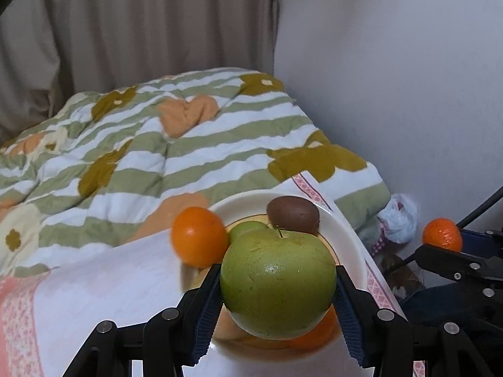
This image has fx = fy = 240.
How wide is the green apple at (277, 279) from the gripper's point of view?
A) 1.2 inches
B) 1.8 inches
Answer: B
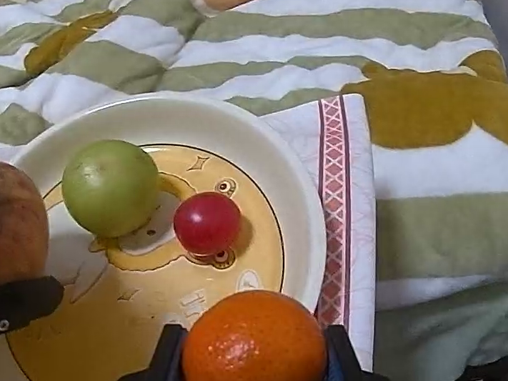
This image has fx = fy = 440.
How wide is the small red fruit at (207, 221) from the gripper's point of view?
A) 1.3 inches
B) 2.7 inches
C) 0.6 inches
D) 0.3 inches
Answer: A
